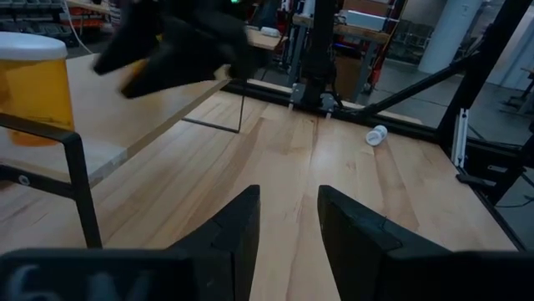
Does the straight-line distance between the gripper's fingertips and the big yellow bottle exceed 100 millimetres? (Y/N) Y
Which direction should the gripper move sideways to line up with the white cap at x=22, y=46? left
